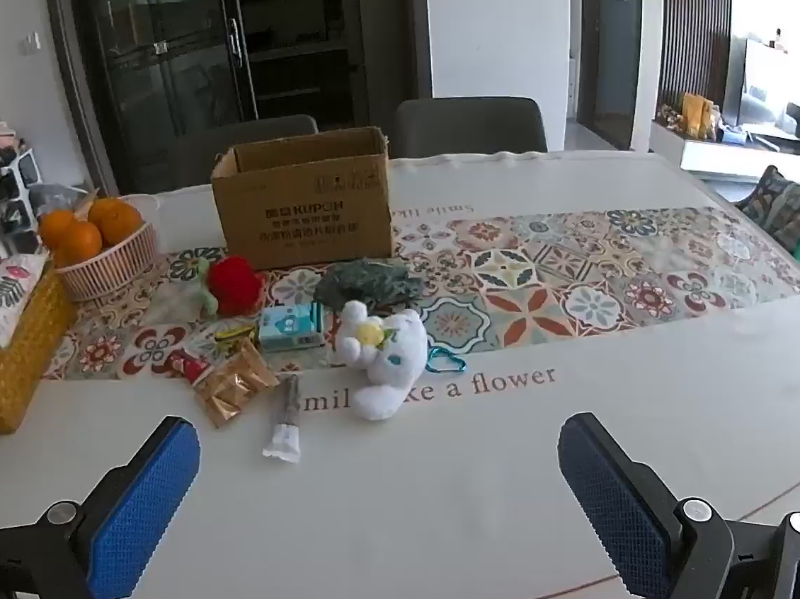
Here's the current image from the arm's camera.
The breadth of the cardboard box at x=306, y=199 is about 228 millimeters.
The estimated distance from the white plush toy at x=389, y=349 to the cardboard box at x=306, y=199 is 251 millimeters.
